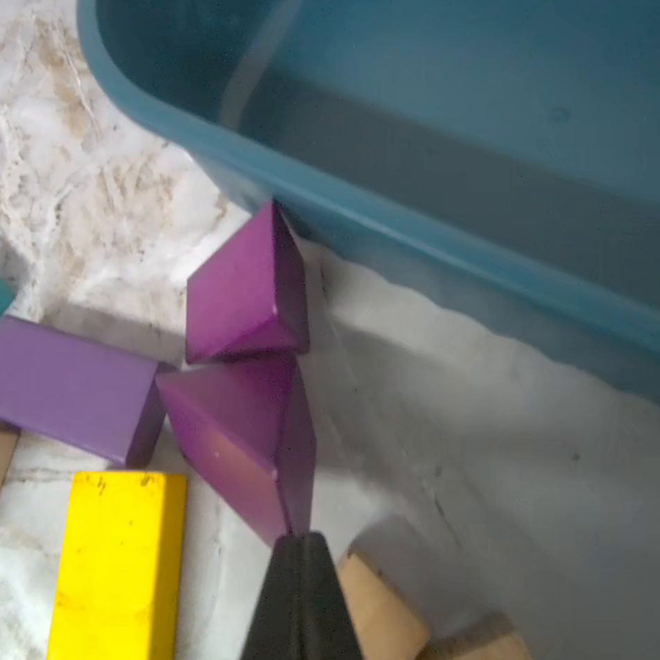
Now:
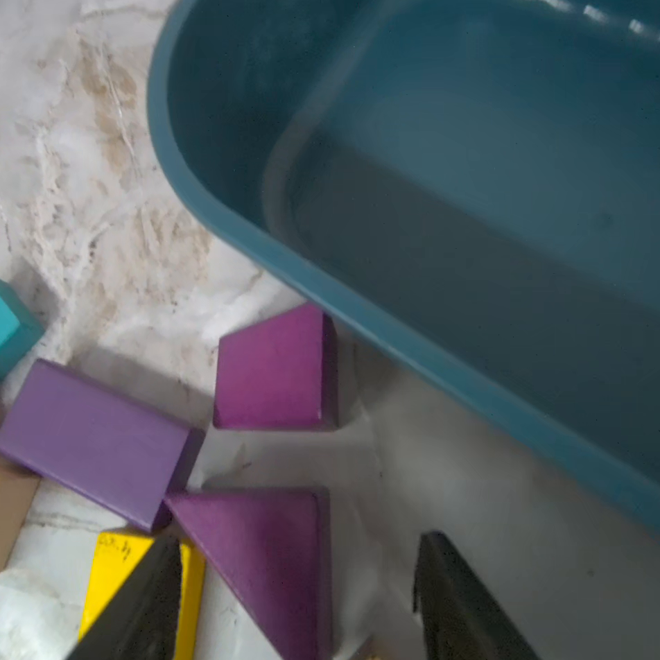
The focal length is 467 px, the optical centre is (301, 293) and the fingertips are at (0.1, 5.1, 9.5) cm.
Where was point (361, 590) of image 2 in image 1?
[341, 500]
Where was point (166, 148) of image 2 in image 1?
[99, 60]
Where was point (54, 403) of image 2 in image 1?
[24, 354]
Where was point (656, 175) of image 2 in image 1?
[609, 64]
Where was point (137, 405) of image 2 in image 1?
[108, 348]
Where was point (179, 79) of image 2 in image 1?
out of view
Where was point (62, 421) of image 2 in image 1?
[34, 371]
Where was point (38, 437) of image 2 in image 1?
[11, 389]
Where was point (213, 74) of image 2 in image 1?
[149, 0]
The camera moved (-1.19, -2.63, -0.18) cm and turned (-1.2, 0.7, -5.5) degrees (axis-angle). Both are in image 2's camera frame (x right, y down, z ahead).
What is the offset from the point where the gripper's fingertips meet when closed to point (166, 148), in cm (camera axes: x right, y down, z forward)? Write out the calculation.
Match in image 1: (99, 60)
Lens distortion: small
Corrected for the turn = (99, 60) rotated by (1.2, -0.7, 5.5) degrees = (114, 27)
Disparity in y = 27 - 148 = -121 px
Pixels from centre = 27 - 293 = -266 px
Depth = (focal length * move down - pixels from centre * move ahead) / disparity = (467 * (-2.63) - (-266) * (-0.18)) / (-121) = (-1228.21 - 47.88) / (-121) = -1276.09 / (-121) = 10.5 cm
Right of the camera ~ -3.1 cm
Down from the camera ~ -3.1 cm
From the fingertips = (right, down, depth) - fingertips = (-3.1, -3.1, 10.5) - (0.1, 5.1, 9.5) = (-3.2, -8.2, 1.0) cm
Between the fingers? no
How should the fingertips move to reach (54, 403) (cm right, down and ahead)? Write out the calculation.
Match in image 1: (24, 354)
Lens distortion: small
Corrected for the turn = (24, 354) rotated by (1.2, -0.7, 5.5) degrees = (13, 317)
Disparity in y = 317 - 403 = -86 px
Pixels from centre = 317 - 293 = 24 px
Depth = (focal length * move down - pixels from centre * move ahead) / disparity = (467 * (-2.63) - 24 * (-0.18)) / (-86) = (-1228.21 - (-4.32)) / (-86) = -1223.89 / (-86) = 14.2 cm
Right of the camera ~ -7.5 cm
Down from the camera ~ 3.2 cm
From the fingertips = (right, down, depth) - fingertips = (-7.5, 3.2, 14.2) - (0.1, 5.1, 9.5) = (-7.6, -1.9, 4.7) cm
Between the fingers? no
